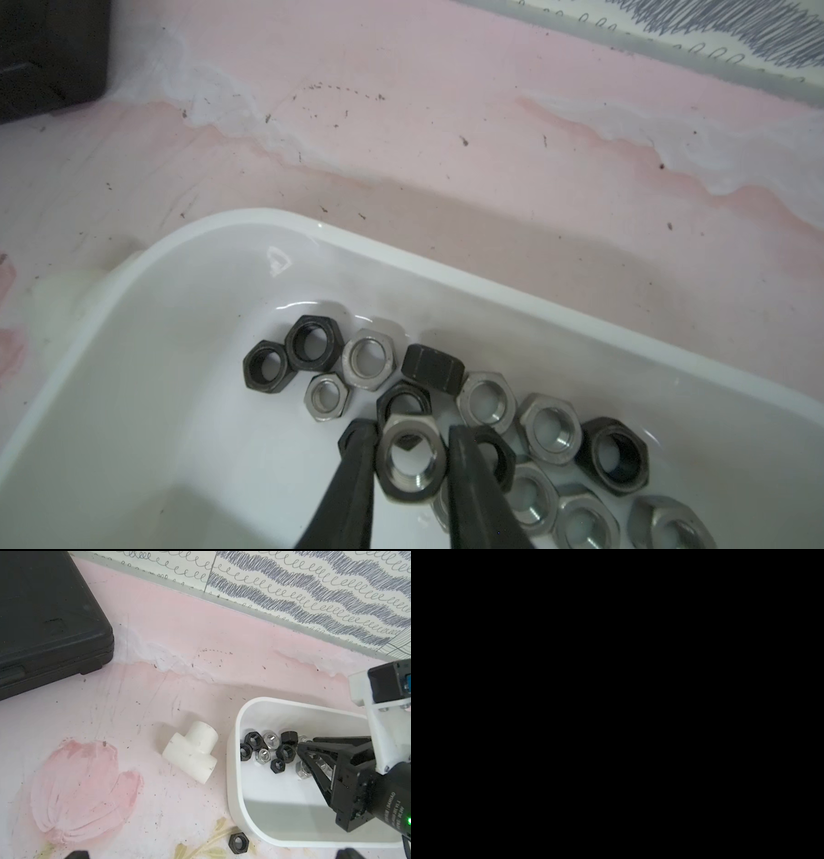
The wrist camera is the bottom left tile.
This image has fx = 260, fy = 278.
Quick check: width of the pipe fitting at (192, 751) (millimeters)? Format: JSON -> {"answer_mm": 63}
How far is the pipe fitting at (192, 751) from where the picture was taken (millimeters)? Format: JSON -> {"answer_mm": 314}
